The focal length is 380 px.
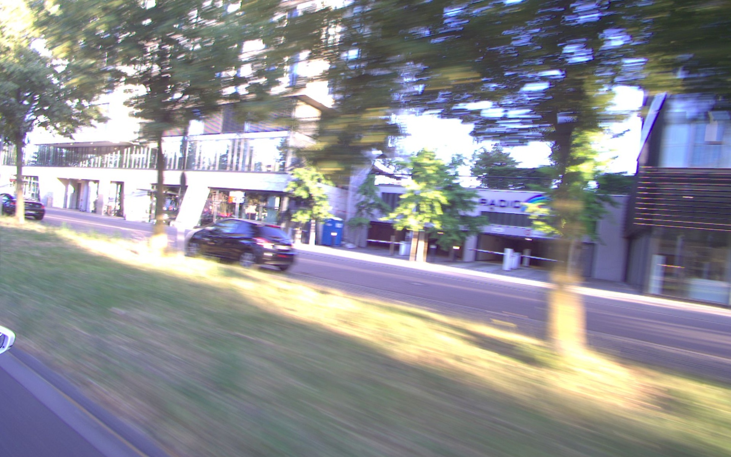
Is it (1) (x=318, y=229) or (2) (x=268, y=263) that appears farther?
(1) (x=318, y=229)

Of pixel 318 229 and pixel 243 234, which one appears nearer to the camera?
pixel 243 234

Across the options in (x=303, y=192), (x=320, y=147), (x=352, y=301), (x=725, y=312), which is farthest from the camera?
(x=303, y=192)

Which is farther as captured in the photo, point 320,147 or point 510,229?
point 510,229

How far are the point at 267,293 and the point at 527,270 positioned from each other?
22057 mm

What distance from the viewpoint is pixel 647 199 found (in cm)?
1502

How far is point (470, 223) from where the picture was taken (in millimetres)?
25693

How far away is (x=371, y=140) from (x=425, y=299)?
621 centimetres

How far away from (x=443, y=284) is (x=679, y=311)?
7.66m

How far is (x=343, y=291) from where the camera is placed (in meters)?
9.61

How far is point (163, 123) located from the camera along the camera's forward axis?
991 centimetres

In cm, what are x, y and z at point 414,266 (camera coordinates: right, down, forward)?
(235, 135, 1869)

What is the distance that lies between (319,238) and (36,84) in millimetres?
18338

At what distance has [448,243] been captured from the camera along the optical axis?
83.1 ft

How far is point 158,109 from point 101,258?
4184 millimetres

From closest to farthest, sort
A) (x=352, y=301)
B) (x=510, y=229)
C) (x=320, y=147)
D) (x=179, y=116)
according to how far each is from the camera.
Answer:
1. (x=320, y=147)
2. (x=352, y=301)
3. (x=179, y=116)
4. (x=510, y=229)

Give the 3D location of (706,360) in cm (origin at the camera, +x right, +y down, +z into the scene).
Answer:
(592, 205, 655)

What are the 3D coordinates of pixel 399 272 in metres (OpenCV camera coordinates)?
(1.36, 1.35, 15.73)

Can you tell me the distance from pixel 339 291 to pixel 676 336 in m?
7.76

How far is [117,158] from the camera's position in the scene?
124 feet

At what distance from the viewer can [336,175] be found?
5085 millimetres

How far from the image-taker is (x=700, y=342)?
7999mm

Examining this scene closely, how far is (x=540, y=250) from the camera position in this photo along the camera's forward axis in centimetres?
5403
